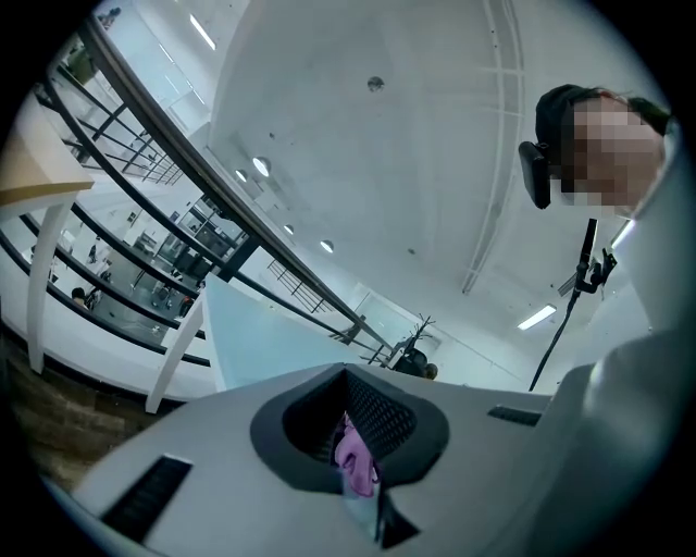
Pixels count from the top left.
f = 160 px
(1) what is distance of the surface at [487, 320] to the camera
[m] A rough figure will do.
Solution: around 3.40 meters
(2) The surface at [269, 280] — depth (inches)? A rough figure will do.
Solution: around 251 inches
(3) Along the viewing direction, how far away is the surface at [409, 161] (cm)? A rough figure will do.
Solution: around 213 centimeters
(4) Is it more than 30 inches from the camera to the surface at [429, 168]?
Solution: yes
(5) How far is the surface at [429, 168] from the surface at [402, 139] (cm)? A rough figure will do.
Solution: around 56 centimeters
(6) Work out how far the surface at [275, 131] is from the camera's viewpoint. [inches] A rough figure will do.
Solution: around 106 inches
